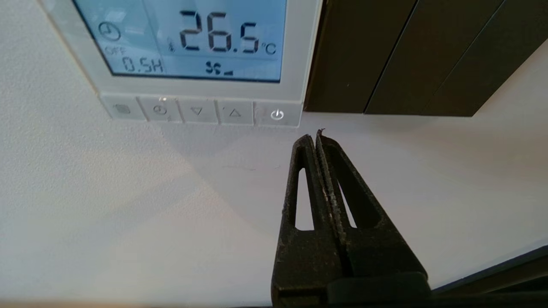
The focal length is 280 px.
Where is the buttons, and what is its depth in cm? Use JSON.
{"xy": [276, 114], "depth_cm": 11.9}
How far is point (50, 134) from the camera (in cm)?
15.5
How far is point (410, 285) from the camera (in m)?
0.06
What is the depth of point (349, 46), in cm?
9.9
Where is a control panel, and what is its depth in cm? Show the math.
Location: (299, 91)
Edge pixels: (79, 63), (311, 63)
Span in the image = 311 - 79 = 232 px
Physical span ≈ 8.4 cm
Depth = focal length × physical span / span in the image = 280 × 8.4 / 232 = 10.1 cm
